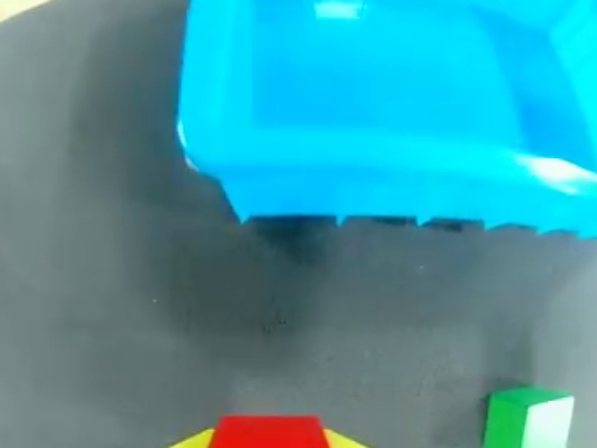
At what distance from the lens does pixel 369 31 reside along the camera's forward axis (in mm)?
161

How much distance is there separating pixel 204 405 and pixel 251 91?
0.132 m

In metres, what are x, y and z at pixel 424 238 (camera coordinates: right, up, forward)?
(0.052, -0.004, 0.141)

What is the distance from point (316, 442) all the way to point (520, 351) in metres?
0.111

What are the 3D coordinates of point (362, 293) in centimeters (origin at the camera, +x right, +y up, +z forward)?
(2.5, -2.6, 13.4)

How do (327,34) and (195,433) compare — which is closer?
(195,433)

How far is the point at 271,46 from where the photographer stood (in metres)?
0.155

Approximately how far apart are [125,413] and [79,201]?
96mm

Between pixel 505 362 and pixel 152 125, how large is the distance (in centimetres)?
19.1

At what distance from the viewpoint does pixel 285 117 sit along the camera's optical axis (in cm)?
14.6

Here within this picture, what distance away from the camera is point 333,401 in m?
0.123

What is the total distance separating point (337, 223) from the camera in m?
0.140

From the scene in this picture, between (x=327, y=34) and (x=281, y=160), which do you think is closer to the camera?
(x=281, y=160)

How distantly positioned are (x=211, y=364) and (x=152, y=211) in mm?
67

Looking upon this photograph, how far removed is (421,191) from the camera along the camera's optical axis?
0.102 metres

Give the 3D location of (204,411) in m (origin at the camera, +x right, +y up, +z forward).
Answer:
(-0.036, -0.071, 0.119)

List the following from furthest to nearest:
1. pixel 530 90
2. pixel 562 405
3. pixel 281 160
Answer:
pixel 530 90 > pixel 562 405 > pixel 281 160

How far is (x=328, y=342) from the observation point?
0.128 metres

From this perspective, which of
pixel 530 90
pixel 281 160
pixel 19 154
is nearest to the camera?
pixel 281 160

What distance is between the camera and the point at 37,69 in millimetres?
159

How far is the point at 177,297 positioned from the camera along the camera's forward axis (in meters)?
0.130

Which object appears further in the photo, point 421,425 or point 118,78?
point 118,78

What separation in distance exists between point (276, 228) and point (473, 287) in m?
0.087
